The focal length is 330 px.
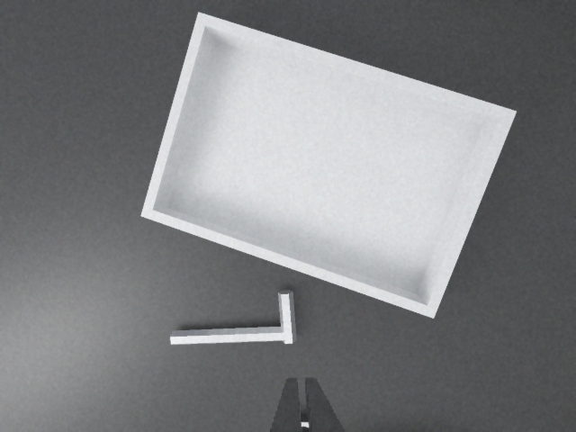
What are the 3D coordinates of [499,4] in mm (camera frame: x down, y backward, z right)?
(-115, -183, 116)

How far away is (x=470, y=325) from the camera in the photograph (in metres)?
0.200

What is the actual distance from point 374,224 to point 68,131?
0.198m

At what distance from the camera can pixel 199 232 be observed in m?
0.186

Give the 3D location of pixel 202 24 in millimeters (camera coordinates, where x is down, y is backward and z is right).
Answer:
(-101, -176, -45)

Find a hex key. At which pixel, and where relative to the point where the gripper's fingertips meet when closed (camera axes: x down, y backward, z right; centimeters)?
(247, 333), offset (1.0, -8.2, -3.0)

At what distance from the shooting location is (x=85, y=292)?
219mm

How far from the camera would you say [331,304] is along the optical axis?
0.675 feet

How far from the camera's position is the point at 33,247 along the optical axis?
0.219 metres

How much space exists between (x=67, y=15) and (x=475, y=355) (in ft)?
1.054

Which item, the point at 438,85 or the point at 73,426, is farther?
the point at 73,426

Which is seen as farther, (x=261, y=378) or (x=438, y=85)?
(x=261, y=378)

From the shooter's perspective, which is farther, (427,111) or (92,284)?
(92,284)

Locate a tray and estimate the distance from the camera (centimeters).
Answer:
(324,163), 19.6 centimeters

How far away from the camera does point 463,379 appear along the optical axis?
0.666 feet

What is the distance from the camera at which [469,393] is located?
20.3 cm

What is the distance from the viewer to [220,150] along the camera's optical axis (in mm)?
200

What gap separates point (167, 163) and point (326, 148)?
0.090 meters

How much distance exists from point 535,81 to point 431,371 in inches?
6.96
